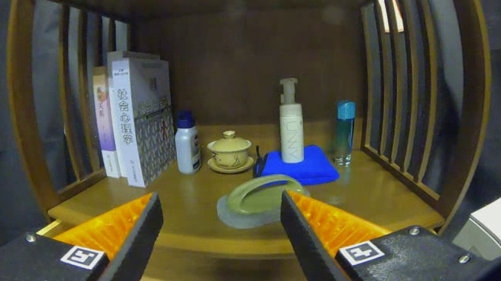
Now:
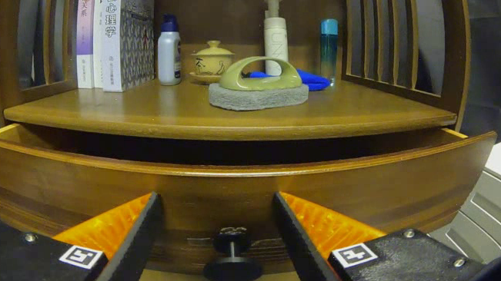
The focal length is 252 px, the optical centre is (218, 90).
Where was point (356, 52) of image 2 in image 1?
[375, 124]
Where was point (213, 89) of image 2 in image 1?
[221, 208]
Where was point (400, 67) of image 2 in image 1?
[413, 151]
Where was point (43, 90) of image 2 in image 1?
[76, 188]
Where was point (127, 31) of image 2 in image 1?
[144, 134]
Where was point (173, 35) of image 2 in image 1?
[189, 132]
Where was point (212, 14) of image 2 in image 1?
[229, 93]
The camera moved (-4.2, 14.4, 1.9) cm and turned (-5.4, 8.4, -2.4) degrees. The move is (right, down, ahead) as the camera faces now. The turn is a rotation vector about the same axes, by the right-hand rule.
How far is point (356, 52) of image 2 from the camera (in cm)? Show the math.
Match in image 1: (375, 124)
Lens distortion: too large to triangulate
Estimated depth ≈ 47.8 cm
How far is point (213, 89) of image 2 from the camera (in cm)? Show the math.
Match in image 1: (221, 208)
Lens distortion: too large to triangulate
Estimated depth ≈ 27.8 cm
